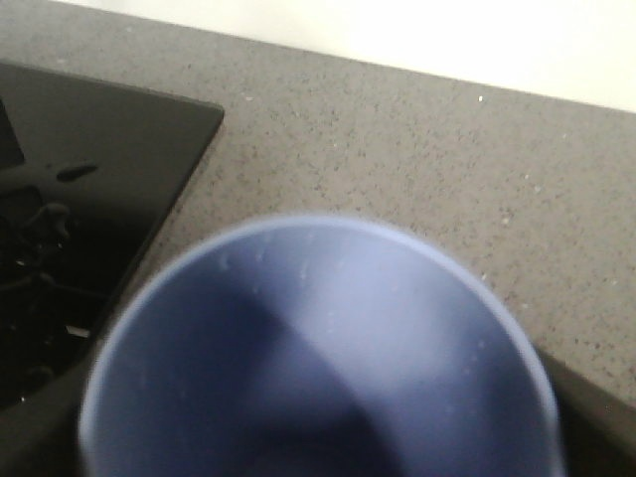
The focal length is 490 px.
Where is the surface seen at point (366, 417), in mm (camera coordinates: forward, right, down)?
(133, 14, 52)

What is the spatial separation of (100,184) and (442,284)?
0.218 m

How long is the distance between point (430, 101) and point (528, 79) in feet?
0.266

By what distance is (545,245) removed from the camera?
0.281 meters

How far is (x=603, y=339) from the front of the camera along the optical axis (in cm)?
24.3

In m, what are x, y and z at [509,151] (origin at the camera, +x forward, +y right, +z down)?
(0.333, 0.132, -0.051)

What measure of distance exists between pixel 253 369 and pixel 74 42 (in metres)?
0.325

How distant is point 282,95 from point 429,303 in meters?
0.262

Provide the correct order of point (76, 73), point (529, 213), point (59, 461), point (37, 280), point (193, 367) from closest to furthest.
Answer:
1. point (59, 461)
2. point (193, 367)
3. point (37, 280)
4. point (529, 213)
5. point (76, 73)

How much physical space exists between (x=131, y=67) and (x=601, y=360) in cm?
33.3

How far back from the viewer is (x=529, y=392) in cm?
8.6

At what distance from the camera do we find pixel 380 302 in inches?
4.59

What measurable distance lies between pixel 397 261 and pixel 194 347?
0.048 metres

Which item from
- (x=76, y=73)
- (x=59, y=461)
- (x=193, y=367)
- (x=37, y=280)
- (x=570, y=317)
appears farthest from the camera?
(x=76, y=73)

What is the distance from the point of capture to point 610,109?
38.4 centimetres

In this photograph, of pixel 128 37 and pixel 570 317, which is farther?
pixel 128 37

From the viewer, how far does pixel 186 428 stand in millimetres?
105

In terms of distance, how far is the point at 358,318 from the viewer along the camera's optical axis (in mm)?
121

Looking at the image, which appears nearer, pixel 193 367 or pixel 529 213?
pixel 193 367

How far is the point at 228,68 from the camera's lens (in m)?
0.354

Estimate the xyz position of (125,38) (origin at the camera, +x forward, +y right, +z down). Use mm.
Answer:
(363, -139, -139)

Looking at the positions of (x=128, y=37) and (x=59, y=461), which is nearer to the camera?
(x=59, y=461)

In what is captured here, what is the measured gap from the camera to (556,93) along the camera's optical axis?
14.87 inches
